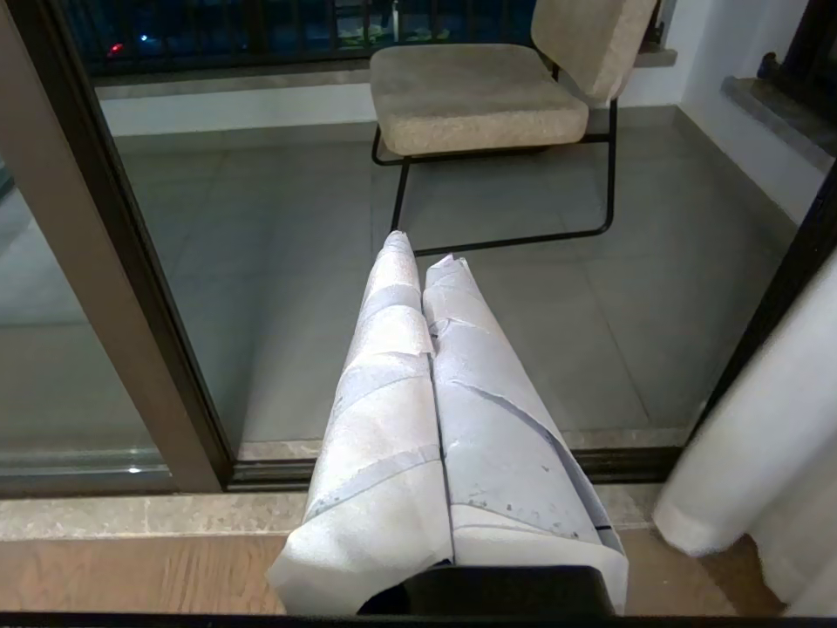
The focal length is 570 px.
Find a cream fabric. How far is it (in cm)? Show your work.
Location: (469, 97)
Edges: (374, 103), (564, 89)
Span in pixels = sqrt((564 - 374)^2 + (103 - 89)^2) = 191 px
True span: about 52.0 cm
Depth = focal length * true span / span in pixels = 570 * 52.0 / 191 = 155.2 cm
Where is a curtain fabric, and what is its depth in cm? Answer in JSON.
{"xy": [802, 469], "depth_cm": 77.5}
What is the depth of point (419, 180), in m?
1.957
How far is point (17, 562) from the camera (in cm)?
102.4
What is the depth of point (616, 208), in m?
1.794
